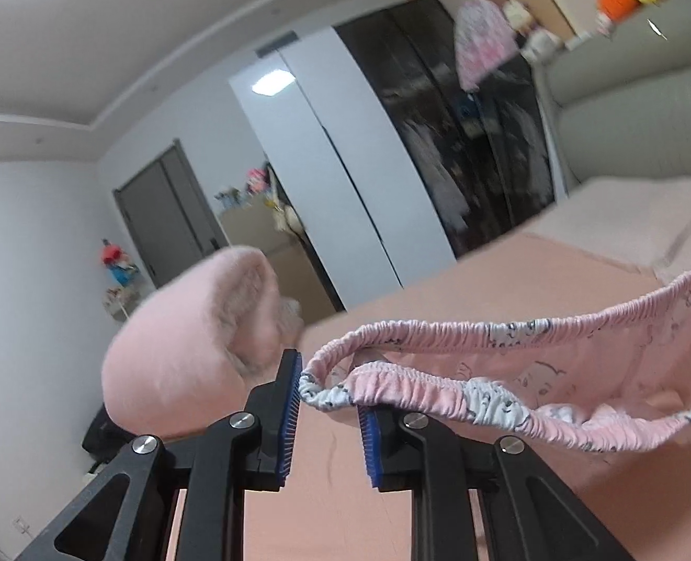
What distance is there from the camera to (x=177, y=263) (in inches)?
101.04

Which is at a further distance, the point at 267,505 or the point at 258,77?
the point at 258,77

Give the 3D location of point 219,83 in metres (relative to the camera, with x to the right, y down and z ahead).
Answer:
(-1.002, -1.608, 2.145)

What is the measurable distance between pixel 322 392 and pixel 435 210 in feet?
6.309

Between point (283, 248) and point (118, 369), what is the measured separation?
137.3 cm

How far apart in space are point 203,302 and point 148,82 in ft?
7.568

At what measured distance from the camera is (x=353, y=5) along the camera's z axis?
192.1 centimetres

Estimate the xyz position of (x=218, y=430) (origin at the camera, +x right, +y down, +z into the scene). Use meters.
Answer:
(-0.031, 0.038, 0.071)

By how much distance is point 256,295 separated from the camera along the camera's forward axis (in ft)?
3.577

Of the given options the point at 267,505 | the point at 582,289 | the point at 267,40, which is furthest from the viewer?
the point at 267,40

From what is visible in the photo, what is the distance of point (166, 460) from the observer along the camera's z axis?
64 mm

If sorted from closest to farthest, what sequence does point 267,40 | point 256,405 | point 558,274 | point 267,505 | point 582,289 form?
point 256,405
point 267,505
point 582,289
point 558,274
point 267,40

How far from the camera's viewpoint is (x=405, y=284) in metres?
1.996

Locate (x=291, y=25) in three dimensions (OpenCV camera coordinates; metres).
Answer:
(-0.406, -2.067, 1.998)

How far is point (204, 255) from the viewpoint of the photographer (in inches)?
99.76

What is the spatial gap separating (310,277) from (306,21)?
6.810ft

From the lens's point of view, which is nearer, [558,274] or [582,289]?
[582,289]

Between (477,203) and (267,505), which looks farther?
(477,203)

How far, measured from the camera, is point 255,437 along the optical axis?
0.240ft

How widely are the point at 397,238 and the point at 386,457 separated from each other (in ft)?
6.239

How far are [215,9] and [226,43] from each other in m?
0.373

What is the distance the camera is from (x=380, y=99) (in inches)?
68.53

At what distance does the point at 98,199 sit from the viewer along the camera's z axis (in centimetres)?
230.2
